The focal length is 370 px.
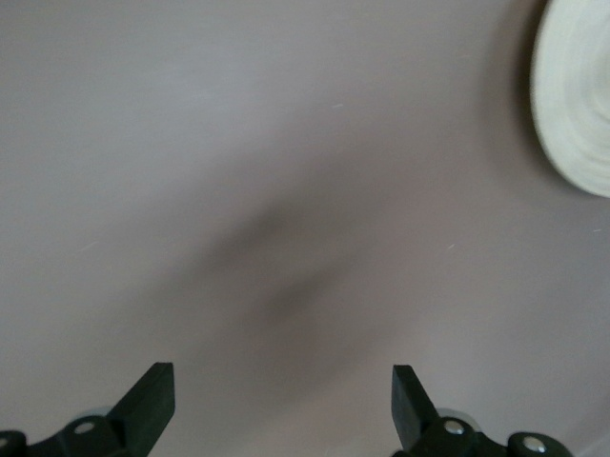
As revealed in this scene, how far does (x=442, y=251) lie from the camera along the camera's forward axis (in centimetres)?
43.7

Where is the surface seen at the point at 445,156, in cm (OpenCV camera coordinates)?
(15.1, -8.4, 40.5)

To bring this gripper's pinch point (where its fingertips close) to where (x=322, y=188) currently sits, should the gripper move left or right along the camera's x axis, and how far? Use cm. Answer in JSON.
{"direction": "right", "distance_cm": 2.6}

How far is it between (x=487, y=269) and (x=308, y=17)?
352mm

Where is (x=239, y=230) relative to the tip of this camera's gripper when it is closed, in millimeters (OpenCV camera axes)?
(-60, -64, 215)

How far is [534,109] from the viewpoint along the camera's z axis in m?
0.387

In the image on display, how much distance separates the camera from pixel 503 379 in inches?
20.14

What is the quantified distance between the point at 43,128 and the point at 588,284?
2.157ft

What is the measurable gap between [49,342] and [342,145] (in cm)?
36.0

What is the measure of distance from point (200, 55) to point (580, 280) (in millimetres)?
539

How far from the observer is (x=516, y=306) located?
48.1 centimetres

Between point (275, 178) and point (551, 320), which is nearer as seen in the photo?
point (275, 178)

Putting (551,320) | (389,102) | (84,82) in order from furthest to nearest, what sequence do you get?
(551,320), (389,102), (84,82)

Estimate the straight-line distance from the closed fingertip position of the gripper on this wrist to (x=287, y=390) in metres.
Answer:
0.308

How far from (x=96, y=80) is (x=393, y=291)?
370 millimetres

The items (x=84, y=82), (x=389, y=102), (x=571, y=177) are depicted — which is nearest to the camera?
(x=84, y=82)

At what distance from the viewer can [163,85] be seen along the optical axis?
33.2 centimetres

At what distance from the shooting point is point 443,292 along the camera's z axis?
17.81 inches

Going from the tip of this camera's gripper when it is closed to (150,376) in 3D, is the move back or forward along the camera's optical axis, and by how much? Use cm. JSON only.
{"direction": "back", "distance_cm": 2.8}

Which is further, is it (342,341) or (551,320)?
(551,320)

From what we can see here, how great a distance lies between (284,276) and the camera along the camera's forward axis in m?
0.403

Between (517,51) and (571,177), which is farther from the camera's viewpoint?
(571,177)

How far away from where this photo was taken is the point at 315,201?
0.388 meters

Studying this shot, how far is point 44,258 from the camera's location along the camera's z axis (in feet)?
1.148

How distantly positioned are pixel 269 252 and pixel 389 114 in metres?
0.190

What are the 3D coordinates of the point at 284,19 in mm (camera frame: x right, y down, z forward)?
(-22, -196, 337)

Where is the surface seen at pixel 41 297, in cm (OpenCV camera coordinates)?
(-26.2, 6.4, 35.9)
